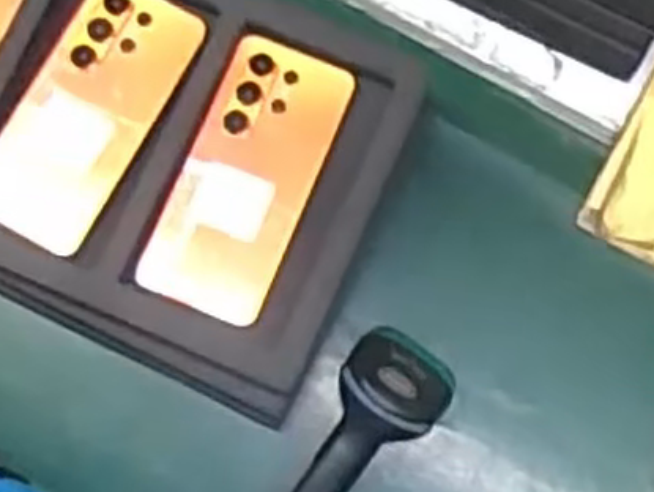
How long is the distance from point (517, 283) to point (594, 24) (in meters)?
0.176

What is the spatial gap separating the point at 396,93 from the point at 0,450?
1.128ft

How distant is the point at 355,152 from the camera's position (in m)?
0.700

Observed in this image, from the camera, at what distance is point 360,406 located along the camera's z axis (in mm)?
682

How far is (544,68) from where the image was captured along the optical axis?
2.563 feet

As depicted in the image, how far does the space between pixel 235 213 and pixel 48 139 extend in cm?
12.8

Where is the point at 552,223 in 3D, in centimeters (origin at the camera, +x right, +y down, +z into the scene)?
(15.2, -1.5, 76.9)

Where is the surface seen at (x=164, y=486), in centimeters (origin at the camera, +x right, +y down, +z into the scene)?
(-10.3, 15.3, 72.9)

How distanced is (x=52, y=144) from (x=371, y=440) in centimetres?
26.9

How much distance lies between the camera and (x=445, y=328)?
761 mm

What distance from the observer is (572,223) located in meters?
0.767

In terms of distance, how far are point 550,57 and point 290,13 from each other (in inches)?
7.47

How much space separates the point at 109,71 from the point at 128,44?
20 mm

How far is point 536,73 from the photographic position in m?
0.782

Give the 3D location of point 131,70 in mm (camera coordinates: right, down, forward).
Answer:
(-122, -110, 717)

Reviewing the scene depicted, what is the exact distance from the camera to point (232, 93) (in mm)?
705

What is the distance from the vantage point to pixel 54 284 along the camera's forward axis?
27.15 inches

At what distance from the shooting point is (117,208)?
0.697 m
